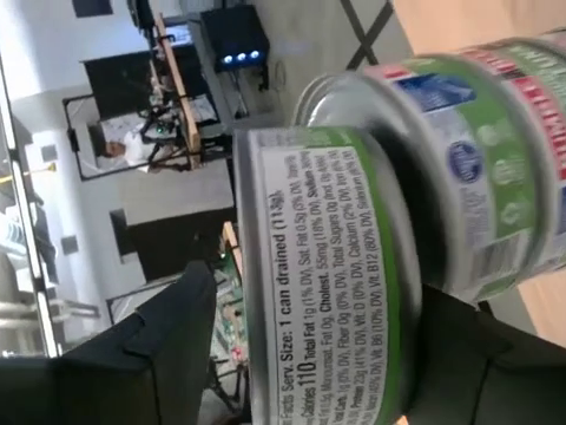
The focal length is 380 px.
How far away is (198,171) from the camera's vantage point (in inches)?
141.49

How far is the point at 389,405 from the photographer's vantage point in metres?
0.083

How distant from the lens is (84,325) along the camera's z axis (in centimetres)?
332.6

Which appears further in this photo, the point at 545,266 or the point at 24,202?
the point at 24,202

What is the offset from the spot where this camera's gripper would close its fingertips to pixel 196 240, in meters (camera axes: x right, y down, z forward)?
(-0.835, 0.244, 3.486)

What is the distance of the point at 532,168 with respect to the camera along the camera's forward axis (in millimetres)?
102

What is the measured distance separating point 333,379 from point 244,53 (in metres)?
3.322

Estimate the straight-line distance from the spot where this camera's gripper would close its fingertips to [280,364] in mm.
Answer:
37

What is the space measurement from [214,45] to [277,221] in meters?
3.300

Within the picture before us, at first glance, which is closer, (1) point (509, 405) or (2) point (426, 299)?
(1) point (509, 405)

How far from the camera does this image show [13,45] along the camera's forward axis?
3.214 m

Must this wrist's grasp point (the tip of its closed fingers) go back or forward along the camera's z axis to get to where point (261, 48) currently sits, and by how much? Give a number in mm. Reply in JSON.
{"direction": "forward", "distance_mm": 3024}

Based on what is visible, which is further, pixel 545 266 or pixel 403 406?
pixel 545 266

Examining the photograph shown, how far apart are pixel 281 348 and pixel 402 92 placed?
0.228 feet

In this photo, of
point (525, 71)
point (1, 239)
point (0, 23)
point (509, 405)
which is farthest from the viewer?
point (0, 23)

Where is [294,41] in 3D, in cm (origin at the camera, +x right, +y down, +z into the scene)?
(7.2, -119.0, 268.5)

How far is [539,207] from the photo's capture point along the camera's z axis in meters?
0.105

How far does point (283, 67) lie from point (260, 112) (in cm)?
51.8

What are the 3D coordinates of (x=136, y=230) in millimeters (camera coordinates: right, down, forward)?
(-1376, 171, 3473)

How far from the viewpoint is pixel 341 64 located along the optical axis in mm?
2192

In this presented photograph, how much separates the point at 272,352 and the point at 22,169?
3596 mm

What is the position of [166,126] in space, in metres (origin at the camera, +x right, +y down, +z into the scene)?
(-1.045, -0.765, 3.356)

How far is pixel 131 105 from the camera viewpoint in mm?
3297

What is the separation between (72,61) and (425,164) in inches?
158.09

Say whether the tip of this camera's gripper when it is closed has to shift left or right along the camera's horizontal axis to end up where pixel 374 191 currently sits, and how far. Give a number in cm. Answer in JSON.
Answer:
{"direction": "right", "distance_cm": 1.7}

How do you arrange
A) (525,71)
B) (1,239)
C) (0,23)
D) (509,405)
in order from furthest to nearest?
(0,23) > (1,239) > (525,71) > (509,405)

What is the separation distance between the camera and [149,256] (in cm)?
350.5
